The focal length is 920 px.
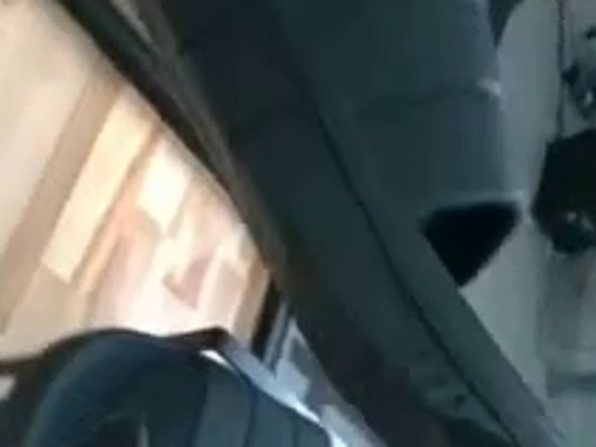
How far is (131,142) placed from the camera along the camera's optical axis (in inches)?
23.60

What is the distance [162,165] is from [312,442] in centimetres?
31.2

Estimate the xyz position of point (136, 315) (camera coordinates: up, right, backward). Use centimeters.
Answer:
(-5.8, -10.2, -57.3)

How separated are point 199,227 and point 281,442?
315mm

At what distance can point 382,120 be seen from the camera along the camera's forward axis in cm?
19.1

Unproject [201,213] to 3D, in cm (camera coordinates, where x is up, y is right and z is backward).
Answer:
(0.6, -6.8, -64.5)

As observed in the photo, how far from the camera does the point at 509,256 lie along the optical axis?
329.5cm

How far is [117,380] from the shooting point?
0.320 meters

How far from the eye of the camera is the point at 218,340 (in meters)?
0.364

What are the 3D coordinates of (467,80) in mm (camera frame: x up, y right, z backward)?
(29, 35, -199)

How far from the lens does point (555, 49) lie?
4056mm

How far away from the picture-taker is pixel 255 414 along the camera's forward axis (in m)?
0.338

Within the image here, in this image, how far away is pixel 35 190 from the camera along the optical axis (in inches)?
20.69

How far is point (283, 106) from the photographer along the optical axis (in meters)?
0.188
